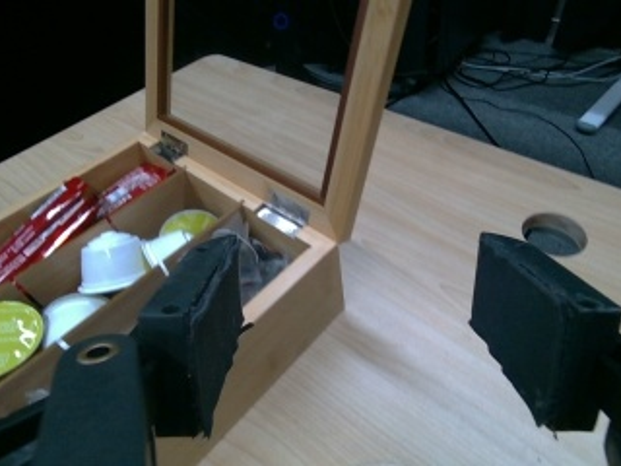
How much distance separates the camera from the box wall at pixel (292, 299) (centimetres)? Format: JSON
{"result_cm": 25.3}

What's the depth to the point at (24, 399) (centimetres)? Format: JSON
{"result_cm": 23.3}

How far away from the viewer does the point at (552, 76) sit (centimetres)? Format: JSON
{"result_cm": 169.4}

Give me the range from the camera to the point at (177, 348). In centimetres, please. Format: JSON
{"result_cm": 6.9}

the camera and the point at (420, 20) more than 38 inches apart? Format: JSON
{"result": true}

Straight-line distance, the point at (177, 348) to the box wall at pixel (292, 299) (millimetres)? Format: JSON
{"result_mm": 186}

